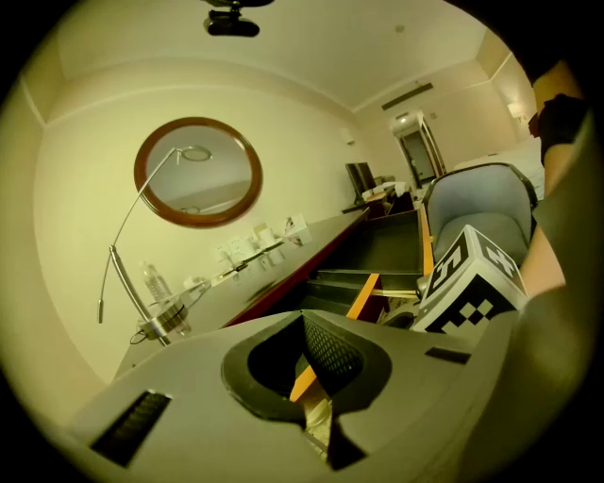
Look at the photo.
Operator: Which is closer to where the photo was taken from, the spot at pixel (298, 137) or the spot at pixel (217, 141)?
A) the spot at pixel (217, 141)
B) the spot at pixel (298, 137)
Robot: A) the spot at pixel (217, 141)
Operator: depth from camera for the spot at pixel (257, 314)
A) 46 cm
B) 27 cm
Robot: B) 27 cm
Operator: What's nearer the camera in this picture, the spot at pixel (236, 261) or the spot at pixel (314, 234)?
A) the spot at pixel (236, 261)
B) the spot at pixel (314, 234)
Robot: B) the spot at pixel (314, 234)
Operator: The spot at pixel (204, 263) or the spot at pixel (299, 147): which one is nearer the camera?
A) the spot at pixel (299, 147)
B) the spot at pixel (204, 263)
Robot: B) the spot at pixel (204, 263)
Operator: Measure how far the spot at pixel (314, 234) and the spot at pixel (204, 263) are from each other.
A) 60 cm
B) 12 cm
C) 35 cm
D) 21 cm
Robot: A) 60 cm
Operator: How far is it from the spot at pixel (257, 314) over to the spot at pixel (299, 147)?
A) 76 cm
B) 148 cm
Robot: B) 148 cm
